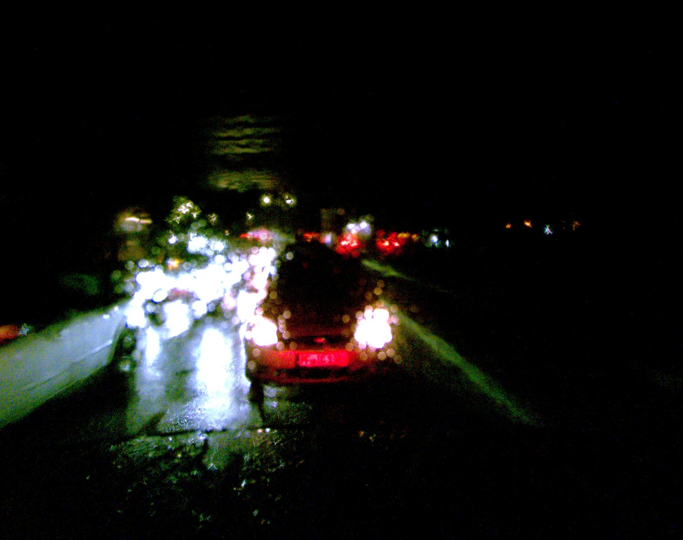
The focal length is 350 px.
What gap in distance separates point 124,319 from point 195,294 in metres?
3.92

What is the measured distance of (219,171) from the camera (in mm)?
15940

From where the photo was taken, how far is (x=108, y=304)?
4.14 meters

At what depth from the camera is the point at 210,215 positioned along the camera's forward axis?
240 feet

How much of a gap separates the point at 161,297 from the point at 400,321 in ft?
17.5

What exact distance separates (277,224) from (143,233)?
4490 cm

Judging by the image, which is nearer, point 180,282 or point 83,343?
point 83,343

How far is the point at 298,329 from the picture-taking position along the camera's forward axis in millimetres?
3676

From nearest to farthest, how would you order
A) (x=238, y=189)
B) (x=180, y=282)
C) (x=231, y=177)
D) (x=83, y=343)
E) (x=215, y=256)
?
(x=83, y=343), (x=180, y=282), (x=215, y=256), (x=231, y=177), (x=238, y=189)

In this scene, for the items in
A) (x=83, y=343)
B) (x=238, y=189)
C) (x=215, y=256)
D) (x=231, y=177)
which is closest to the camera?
(x=83, y=343)

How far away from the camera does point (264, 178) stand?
18.1 meters

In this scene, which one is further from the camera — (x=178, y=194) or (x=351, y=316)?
(x=178, y=194)

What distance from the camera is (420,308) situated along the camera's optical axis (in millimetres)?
8109

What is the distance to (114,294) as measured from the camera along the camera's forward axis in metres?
4.31

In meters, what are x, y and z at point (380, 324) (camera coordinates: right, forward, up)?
(0.43, 4.03, -0.60)

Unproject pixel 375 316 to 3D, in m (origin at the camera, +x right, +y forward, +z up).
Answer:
(0.38, 4.09, -0.52)

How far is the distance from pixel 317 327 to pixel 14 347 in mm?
2494

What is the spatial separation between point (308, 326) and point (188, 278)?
5.42 m

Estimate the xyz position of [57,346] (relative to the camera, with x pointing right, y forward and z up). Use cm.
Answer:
(-259, 310, -69)

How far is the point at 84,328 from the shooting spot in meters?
3.51

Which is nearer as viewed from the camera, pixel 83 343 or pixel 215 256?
pixel 83 343

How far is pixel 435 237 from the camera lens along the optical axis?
63.1 metres

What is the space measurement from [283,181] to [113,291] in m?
15.6
